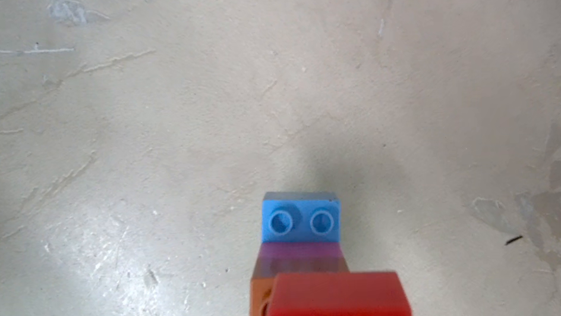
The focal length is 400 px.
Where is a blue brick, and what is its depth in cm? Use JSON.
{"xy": [298, 216], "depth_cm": 17.2}
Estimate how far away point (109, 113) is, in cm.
20.8
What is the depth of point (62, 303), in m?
0.207
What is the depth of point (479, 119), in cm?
23.4
